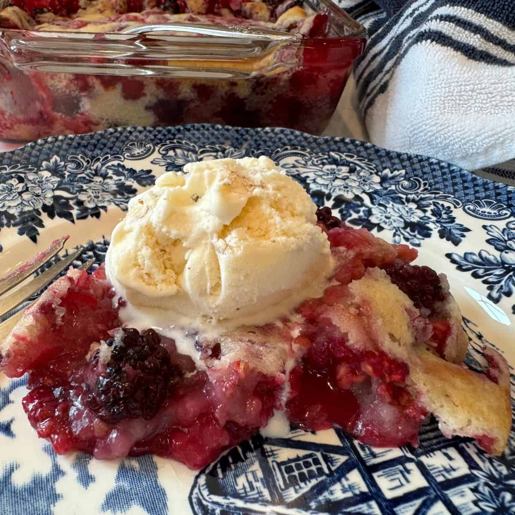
From the image, the width of the blackberry at (131, 377) is estimated at 2.1 centimetres.
From the image, the width of the scoop of vanilla ice cream at (219, 241) is estimated at 5.6 centimetres.
In camera coordinates, the scoop of vanilla ice cream at (219, 241) has a depth of 19.1 centimetres.
